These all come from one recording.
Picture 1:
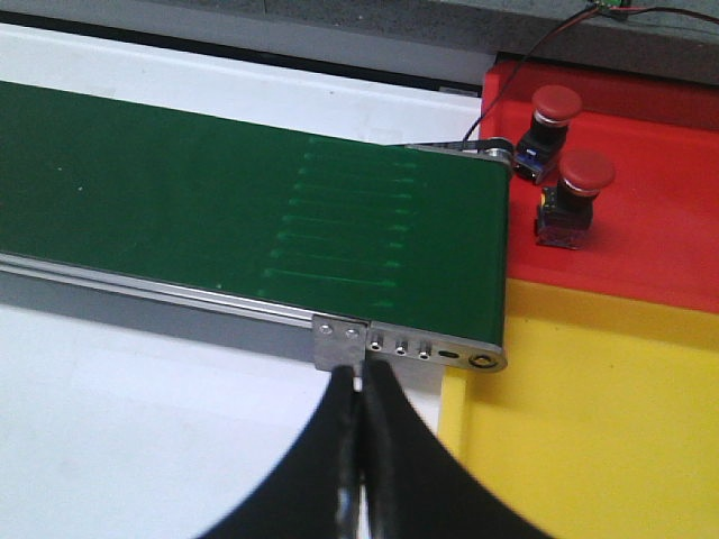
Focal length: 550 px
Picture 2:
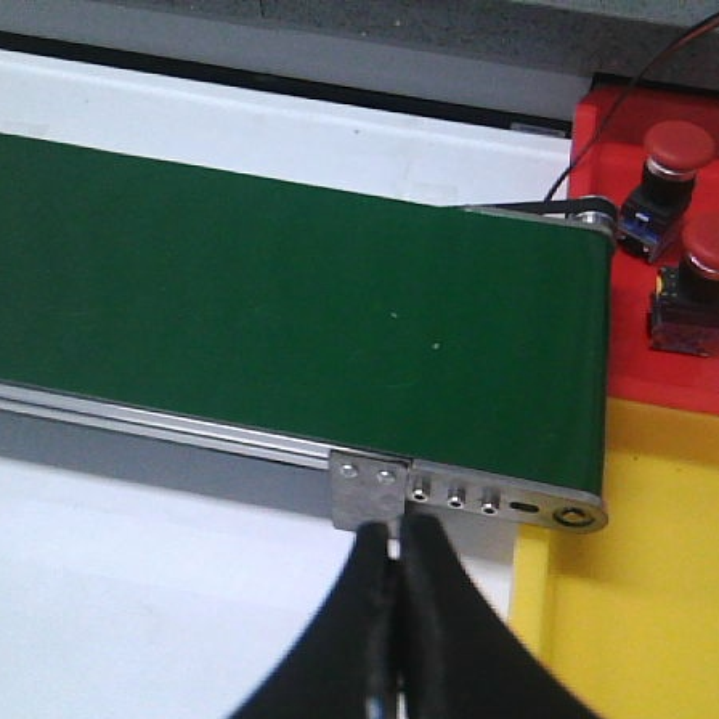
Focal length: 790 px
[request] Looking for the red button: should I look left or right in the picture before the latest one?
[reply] Right
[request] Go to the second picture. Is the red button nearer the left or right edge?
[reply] Right
